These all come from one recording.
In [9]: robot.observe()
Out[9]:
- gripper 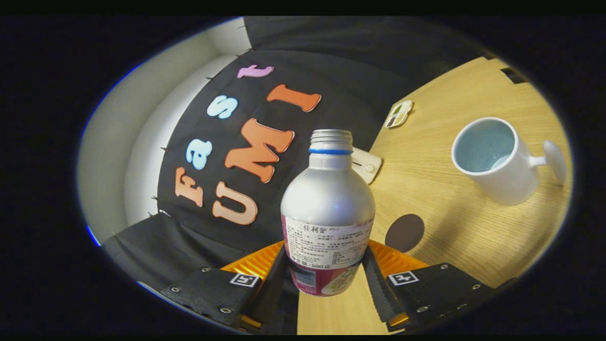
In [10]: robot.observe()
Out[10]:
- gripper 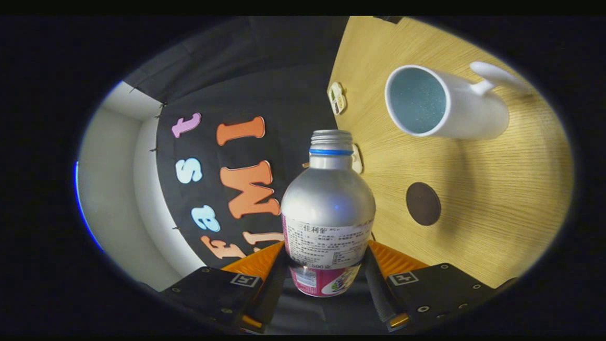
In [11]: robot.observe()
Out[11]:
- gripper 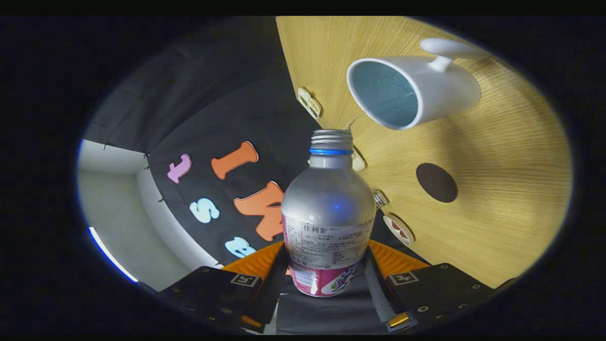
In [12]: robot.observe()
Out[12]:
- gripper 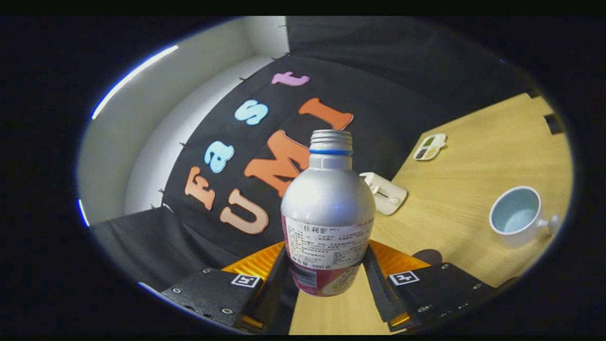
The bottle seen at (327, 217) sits 4 in from the camera.
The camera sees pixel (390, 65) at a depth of 25 in.
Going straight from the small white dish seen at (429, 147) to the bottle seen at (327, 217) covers 23 in.
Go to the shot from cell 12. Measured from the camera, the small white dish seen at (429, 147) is 19 in away.
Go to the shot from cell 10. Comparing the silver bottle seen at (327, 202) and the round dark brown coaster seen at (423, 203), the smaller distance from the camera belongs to the silver bottle.
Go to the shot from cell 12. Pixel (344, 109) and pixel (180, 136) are 60 in apart.
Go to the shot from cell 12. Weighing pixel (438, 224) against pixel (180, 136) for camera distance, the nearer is pixel (438, 224).
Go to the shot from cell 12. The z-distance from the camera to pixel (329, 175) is 4 in.
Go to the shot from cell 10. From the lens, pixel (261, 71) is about 29 in away.
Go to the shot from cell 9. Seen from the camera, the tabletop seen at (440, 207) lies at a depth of 9 in.
